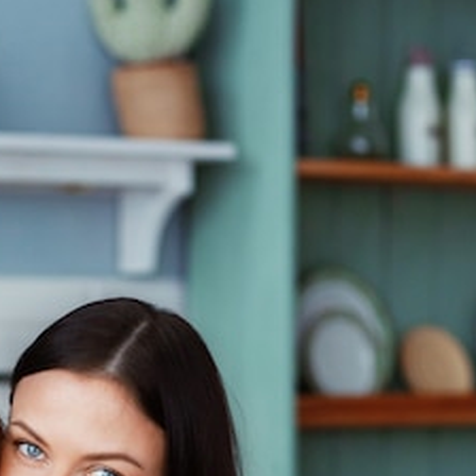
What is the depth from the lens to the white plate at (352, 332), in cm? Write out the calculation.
Edge pixels: (340, 268), (340, 395)
Real span across the line of sight ~ 26.0 cm
Apparent span = 395 - 268 = 127 px
Focal length ~ 2390 px
Distance = focal length * real span / apparent span = 2390 * 26.0 / 127 = 489.3 cm
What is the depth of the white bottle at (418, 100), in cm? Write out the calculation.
Edge pixels: (419, 49), (419, 165)
Real span across the line of sight ~ 23.6 cm
Apparent span = 165 - 49 = 116 px
Distance = focal length * real span / apparent span = 2390 * 23.6 / 116 = 486.2 cm
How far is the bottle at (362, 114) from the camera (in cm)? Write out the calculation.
Edge pixels: (362, 80), (362, 158)
Real span across the line of sight ~ 15.7 cm
Apparent span = 158 - 80 = 78 px
Distance = focal length * real span / apparent span = 2390 * 15.7 / 78 = 481.1 cm
